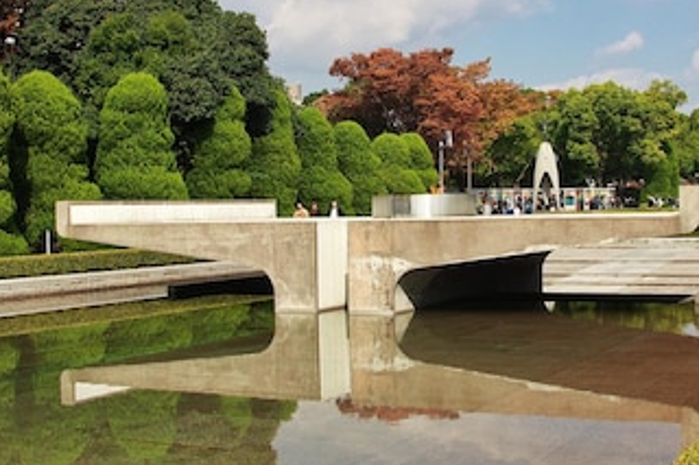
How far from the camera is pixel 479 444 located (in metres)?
8.18

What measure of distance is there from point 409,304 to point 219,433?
33.6ft

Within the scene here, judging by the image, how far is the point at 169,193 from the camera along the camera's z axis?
28.7 metres

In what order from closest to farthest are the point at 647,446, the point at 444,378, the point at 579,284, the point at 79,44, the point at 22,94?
the point at 647,446, the point at 444,378, the point at 579,284, the point at 22,94, the point at 79,44

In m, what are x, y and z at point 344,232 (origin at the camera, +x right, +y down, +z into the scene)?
(-0.09, 0.00, 18.59)

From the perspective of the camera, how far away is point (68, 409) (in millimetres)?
10290

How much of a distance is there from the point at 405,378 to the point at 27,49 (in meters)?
25.7

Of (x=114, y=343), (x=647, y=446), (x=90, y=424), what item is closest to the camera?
(x=647, y=446)

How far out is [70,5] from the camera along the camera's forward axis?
33.2 m

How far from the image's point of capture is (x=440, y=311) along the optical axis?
62.8 feet

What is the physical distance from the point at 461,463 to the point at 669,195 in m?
61.6

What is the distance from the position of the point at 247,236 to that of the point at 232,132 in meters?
13.1

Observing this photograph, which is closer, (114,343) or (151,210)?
(114,343)

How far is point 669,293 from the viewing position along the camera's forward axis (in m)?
19.9

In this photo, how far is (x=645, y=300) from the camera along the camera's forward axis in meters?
20.1

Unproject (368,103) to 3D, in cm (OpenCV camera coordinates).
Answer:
(105, -715, 5708)

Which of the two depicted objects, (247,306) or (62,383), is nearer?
(62,383)

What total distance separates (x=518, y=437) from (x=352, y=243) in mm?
10380

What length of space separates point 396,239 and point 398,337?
116 inches

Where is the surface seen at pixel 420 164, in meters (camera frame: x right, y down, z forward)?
(3.36, -3.19, 48.43)

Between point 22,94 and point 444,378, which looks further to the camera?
point 22,94

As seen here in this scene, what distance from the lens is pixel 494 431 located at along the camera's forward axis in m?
8.64

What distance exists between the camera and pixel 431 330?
16121 millimetres
